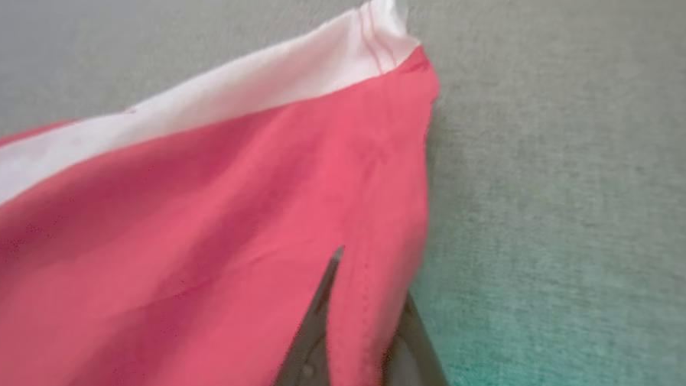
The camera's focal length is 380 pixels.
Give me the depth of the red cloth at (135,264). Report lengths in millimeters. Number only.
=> 122
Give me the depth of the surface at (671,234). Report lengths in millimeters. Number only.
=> 104
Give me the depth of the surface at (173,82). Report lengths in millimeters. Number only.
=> 180
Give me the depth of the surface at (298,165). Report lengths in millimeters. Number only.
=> 133
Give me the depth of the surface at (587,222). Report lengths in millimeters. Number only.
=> 110
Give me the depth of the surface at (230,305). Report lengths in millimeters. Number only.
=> 111
